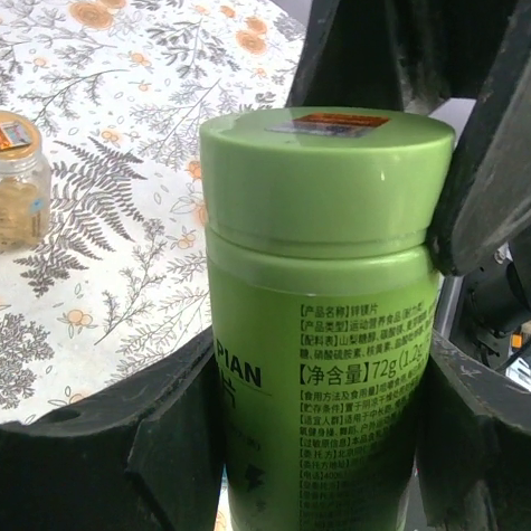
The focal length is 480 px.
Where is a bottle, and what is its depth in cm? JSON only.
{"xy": [323, 176], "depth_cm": 7.2}
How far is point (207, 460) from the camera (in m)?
0.108
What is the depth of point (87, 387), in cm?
32.2
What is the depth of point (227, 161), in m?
0.077
